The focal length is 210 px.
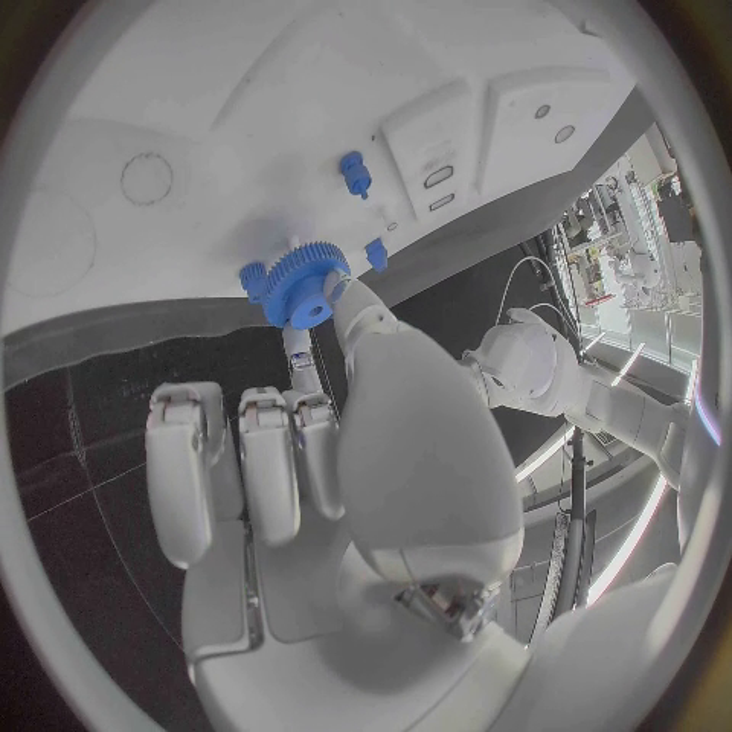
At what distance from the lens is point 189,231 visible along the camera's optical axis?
0.272ft

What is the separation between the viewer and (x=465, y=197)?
162 millimetres

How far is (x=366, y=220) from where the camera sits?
0.17 meters

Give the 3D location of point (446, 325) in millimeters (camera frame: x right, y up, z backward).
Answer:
(380, 137, -840)

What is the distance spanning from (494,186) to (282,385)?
74.6cm

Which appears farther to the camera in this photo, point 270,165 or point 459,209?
point 459,209

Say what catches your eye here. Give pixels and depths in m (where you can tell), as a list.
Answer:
- gear (298, 284)
- board (199, 124)
- blue peg (354, 171): 0.096 m

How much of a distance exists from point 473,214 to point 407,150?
188 mm

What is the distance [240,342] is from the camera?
64.0 cm

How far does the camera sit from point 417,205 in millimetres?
154

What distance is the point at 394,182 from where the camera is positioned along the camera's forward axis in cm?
12.7

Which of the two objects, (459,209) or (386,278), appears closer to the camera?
(459,209)

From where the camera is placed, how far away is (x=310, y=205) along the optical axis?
12.0 cm

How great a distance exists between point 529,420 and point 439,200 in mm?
1308

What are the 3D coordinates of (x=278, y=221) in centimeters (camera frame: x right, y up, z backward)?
(-5.3, 7.7, -11.9)

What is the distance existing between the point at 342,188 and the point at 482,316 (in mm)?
887

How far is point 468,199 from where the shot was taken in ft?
0.56

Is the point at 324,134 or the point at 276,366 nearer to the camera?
the point at 324,134
